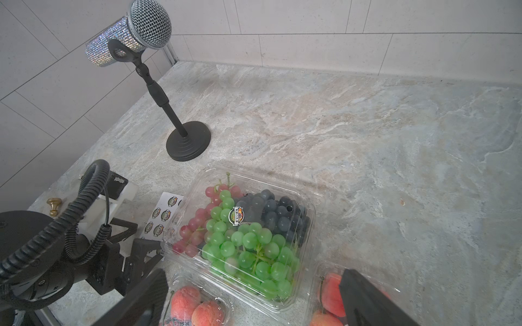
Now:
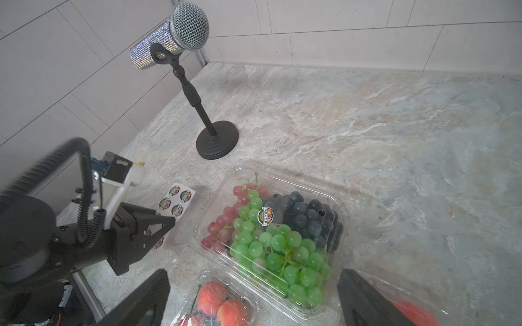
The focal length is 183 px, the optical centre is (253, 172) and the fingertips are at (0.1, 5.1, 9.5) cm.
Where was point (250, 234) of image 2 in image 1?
[222, 235]
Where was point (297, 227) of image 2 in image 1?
[267, 224]
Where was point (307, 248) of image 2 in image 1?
[277, 244]
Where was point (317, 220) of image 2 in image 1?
[287, 216]
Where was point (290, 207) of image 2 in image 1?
[261, 205]
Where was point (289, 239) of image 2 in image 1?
[260, 237]
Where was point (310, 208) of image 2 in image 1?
[280, 205]
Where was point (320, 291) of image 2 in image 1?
[289, 284]
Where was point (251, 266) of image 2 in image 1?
[223, 266]
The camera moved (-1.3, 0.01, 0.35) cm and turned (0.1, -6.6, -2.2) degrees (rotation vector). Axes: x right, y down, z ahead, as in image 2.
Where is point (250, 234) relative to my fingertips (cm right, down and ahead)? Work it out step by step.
Match in image 1: (222, 235)
Lens distortion: small
Without the rotation = (222, 235) rotated by (-0.1, 6.6, 2.2) degrees = (241, 234)
Disparity in x = 241 − 250 = -9 px, too small to triangulate
Depth ≈ 25.4 cm
Right of the camera ≈ -0.3 cm
Down from the camera ≈ 8.0 cm
From the fingertips = (right, down, depth) − fingertips = (-0.3, 8.0, 25.4) − (0.1, 5.1, 9.5) = (-0.4, 2.9, 15.9) cm
Would closing now pinch that exact spot? no
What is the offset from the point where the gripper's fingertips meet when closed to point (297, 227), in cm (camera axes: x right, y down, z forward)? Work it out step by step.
Match in image 1: (267, 224)
Lens distortion: small, but non-square pixels can throw off triangulation
Depth ≈ 25.5 cm
Right of the camera ≈ 6.1 cm
Down from the camera ≈ 7.1 cm
From the fingertips = (right, down, depth) − fingertips = (6.1, 7.1, 25.5) − (0.1, 5.1, 9.5) = (6.0, 2.0, 16.0) cm
Would closing now pinch that exact spot? no
